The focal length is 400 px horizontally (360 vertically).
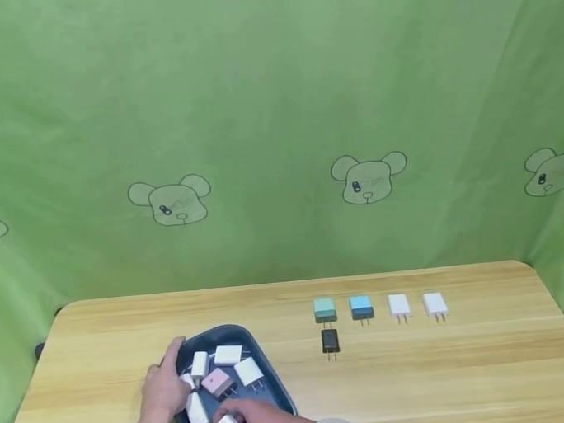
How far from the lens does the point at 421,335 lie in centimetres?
71.6

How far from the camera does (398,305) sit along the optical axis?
755 millimetres

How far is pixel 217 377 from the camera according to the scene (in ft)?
2.17

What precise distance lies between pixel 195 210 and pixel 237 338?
10.53 inches

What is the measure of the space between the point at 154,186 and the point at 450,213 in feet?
1.69

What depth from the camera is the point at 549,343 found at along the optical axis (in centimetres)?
68.8

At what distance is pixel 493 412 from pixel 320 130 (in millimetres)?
563

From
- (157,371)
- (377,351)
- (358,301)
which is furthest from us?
(358,301)

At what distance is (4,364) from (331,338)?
1.807 ft

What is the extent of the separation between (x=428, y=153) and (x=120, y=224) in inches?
20.16

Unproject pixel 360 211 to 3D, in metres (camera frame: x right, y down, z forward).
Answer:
(0.139, 0.000, 0.701)

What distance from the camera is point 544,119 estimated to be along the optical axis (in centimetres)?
57.8

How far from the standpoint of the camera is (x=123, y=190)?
616mm

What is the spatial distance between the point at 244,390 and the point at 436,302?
0.41 meters

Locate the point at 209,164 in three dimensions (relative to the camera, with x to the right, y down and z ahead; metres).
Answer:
(-0.107, -0.077, 0.613)

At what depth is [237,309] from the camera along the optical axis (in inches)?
30.90

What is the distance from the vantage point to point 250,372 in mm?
670

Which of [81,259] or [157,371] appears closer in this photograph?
[157,371]

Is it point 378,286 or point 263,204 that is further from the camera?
point 378,286

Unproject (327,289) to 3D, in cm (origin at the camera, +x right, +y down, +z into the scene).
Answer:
(9.3, 17.9, 80.0)

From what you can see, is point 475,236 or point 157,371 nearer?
point 157,371

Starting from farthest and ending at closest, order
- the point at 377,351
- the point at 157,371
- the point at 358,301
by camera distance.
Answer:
the point at 358,301
the point at 377,351
the point at 157,371

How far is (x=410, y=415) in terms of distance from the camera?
0.60 m
